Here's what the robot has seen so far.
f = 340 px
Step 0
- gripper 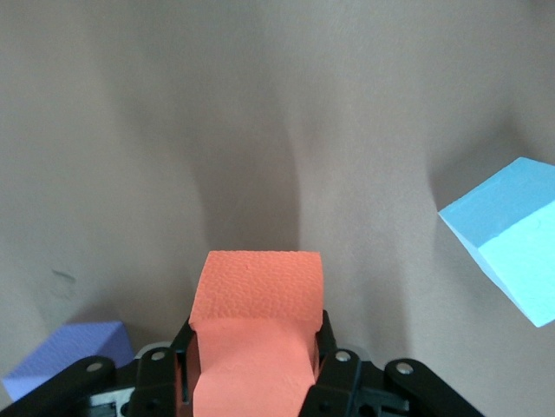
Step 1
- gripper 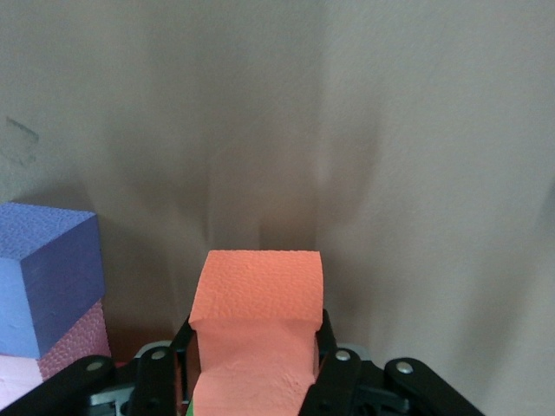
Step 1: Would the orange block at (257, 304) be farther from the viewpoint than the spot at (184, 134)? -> no
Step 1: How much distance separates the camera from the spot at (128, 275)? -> Around 21.9 centimeters.
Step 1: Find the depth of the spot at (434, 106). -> 16.5 centimeters from the camera.
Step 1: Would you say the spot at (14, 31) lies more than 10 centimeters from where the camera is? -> yes
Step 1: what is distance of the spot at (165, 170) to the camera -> About 19.1 centimeters.
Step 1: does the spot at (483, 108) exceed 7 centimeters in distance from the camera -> yes
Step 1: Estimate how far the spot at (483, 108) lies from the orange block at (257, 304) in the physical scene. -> It's about 14.3 centimeters.
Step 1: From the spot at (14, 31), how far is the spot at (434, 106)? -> They're about 21.6 centimeters apart.
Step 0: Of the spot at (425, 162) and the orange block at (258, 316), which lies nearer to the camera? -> Pretty sure it's the orange block at (258, 316).
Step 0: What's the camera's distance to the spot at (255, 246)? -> I'd say 24.9 centimeters.
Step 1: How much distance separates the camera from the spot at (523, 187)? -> The depth is 17.5 centimeters.
